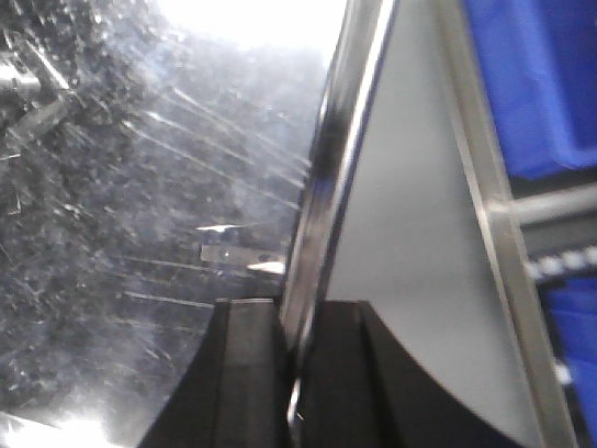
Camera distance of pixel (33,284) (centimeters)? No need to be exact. ~21 centimeters
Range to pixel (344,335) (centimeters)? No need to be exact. ~10 centimeters
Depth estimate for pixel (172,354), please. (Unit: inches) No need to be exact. ~8 inches
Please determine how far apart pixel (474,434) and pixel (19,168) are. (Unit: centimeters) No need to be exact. ~19 centimeters
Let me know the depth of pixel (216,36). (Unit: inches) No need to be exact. ~7 inches
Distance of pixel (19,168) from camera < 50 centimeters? yes
